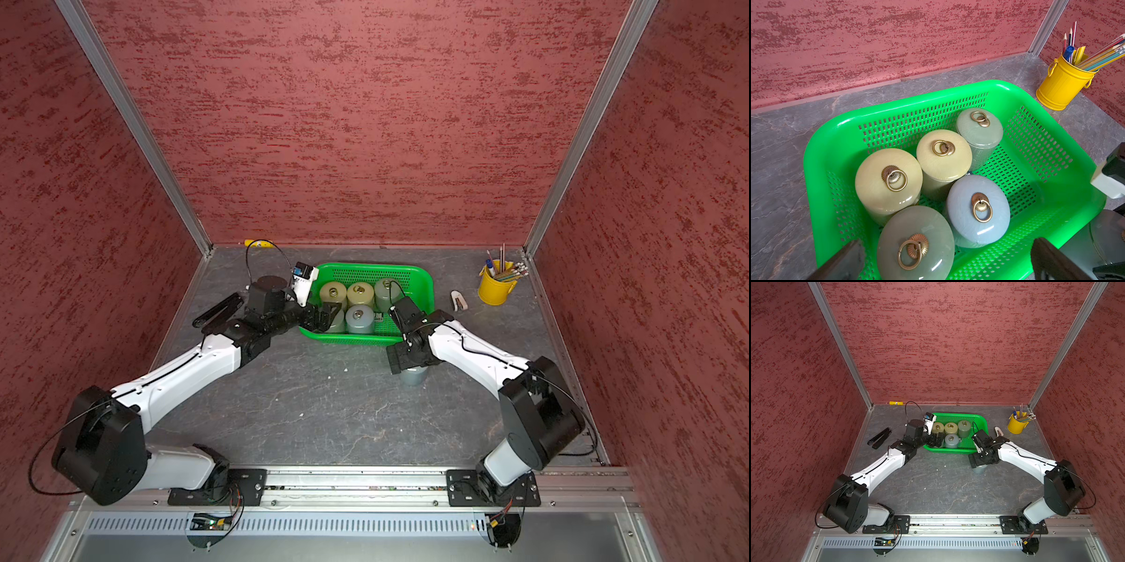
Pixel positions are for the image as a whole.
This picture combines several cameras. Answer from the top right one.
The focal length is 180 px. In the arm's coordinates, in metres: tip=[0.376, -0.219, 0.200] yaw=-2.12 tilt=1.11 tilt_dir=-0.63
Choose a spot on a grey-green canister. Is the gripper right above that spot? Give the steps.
Grey-green canister: at (915, 251)
Spot straight below the gripper: (930, 264)
Offset right in the picture ≈ -0.017 m
Offset up in the picture ≈ 0.010 m
Picture right, in the arm's axes = (cos(yaw), sin(yaw)) = (cos(-2.12), sin(-2.12)) = (-0.522, -0.853)
Picture up, in the arm's axes = (-sin(yaw), cos(yaw)) = (0.853, -0.522)
Move = offset right × picture right + offset up × picture up = -0.017 × (-0.522, -0.853) + 0.010 × (0.853, -0.522) = (0.017, 0.009) m
Goal = tip + move = (0.376, -0.219) + (0.017, 0.009) = (0.393, -0.210) m
Distance to move = √(0.017² + 0.009²) = 0.019 m
Lined up (within 0.02 m)? 0.019 < 0.02, so yes
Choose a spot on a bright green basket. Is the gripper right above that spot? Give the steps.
Bright green basket: at (905, 100)
Spot straight below the gripper: (930, 264)
Offset right in the picture ≈ -0.054 m
Offset up in the picture ≈ 0.207 m
Picture right, in the arm's axes = (cos(yaw), sin(yaw)) = (cos(-2.12), sin(-2.12)) = (-0.522, -0.853)
Picture up, in the arm's axes = (-sin(yaw), cos(yaw)) = (0.853, -0.522)
Move = offset right × picture right + offset up × picture up = -0.054 × (-0.522, -0.853) + 0.207 × (0.853, -0.522) = (0.205, -0.062) m
Goal = tip + move = (0.376, -0.219) + (0.205, -0.062) = (0.581, -0.281) m
Distance to move = √(0.205² + (-0.062)²) = 0.214 m
Lined up (within 0.02 m)? 0.214 ≥ 0.02, so no
